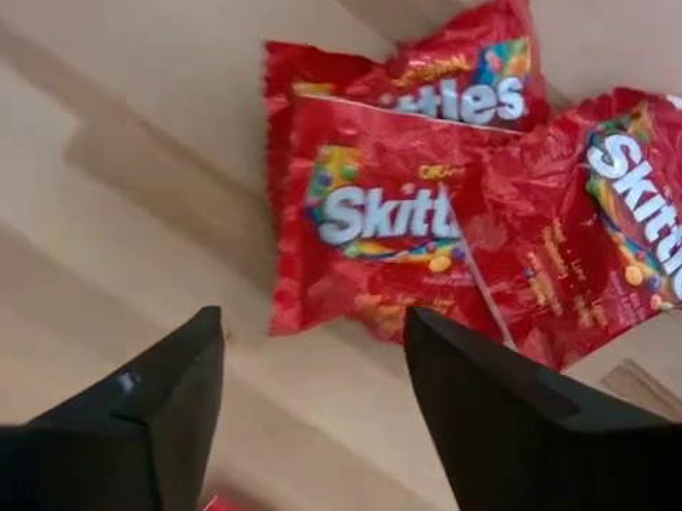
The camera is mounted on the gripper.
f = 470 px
Prompt: what in-plane offset gets the end effector aligned with the yellow candy @ (634, 274) in the wrist cam view
Options: 8.8 centimetres right; 0.4 centimetres up | 8.8 centimetres left; 0.4 centimetres up
Response: 8.8 centimetres right; 0.4 centimetres up

Prompt: Which gripper-frame move puts the fingers right at the red candy @ (580, 203)?
Options: 7.2 centimetres right; 2.3 centimetres up; 2.9 centimetres forward | 7.2 centimetres right; 2.3 centimetres down; 2.9 centimetres forward | 7.2 centimetres left; 2.3 centimetres down; 2.9 centimetres forward | 7.2 centimetres left; 2.3 centimetres up; 2.9 centimetres forward
Response: 7.2 centimetres right; 2.3 centimetres up; 2.9 centimetres forward

Prompt: How far must I push the gripper forward so the fingertips line up with the yellow candy @ (634, 274)? (in centimetres)
Response: 2.3 centimetres

